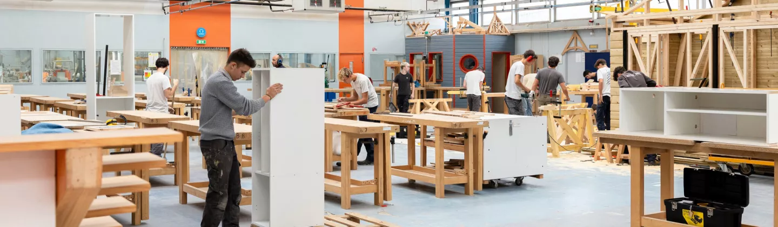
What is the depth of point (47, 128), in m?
4.168
